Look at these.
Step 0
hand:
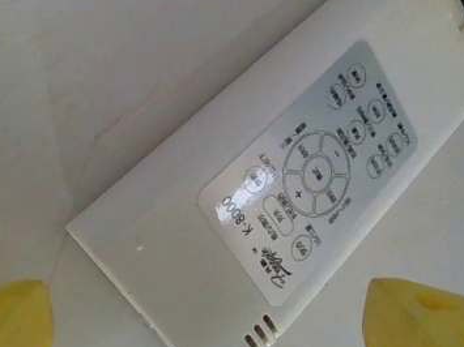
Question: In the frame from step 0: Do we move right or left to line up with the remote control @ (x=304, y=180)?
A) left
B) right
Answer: B)

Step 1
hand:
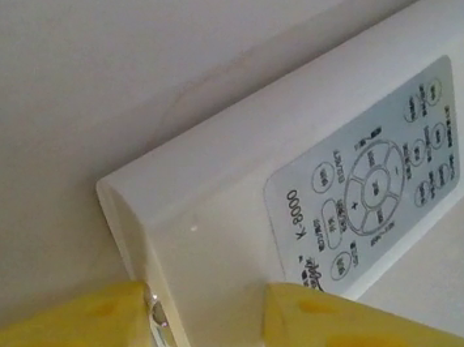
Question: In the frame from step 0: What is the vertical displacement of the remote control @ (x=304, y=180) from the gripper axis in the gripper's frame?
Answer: 0.006m up

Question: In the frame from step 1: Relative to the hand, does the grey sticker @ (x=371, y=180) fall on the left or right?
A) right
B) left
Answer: A)

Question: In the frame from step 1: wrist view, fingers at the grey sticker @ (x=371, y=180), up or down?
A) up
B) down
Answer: A)

